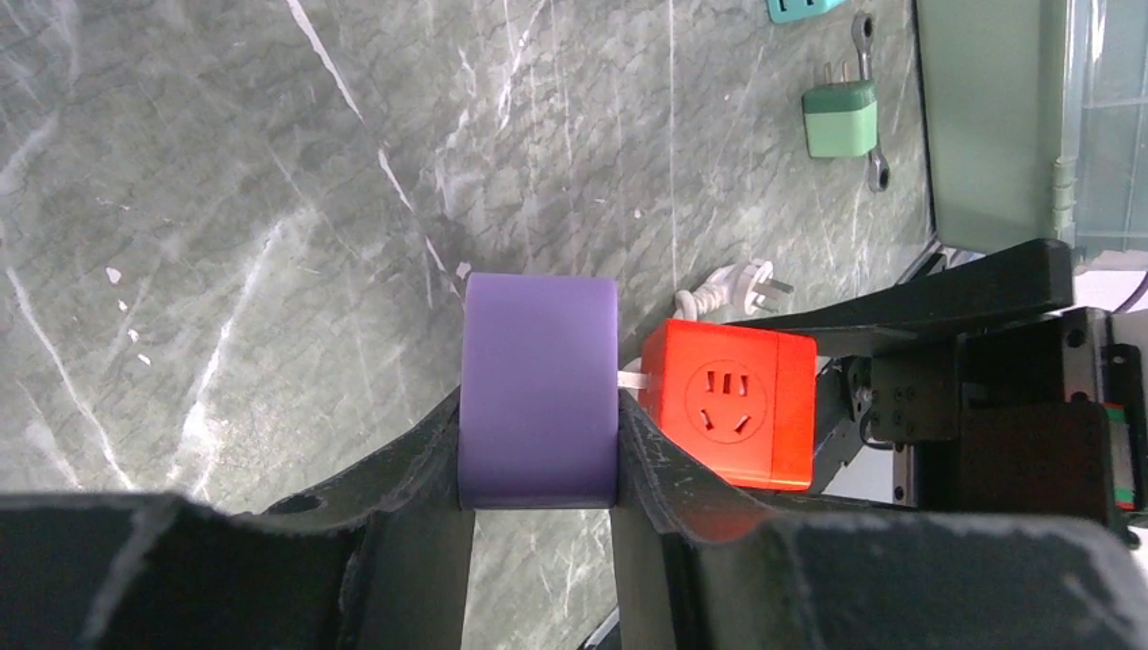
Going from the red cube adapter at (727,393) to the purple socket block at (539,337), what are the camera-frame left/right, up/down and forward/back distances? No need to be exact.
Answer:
6 cm left, 2 cm up and 10 cm back
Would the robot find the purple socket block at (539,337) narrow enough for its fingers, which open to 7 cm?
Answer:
yes
